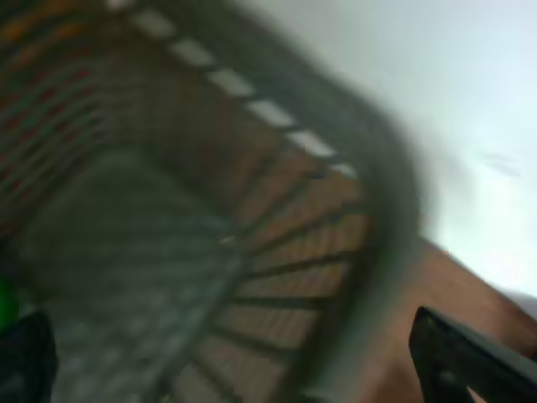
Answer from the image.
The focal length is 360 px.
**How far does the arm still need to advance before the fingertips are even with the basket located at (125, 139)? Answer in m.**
Estimated 0.335 m.

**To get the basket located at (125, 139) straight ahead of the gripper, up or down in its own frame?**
Move down.

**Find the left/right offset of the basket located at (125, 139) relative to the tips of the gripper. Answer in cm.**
Around 12.7 cm to the left.

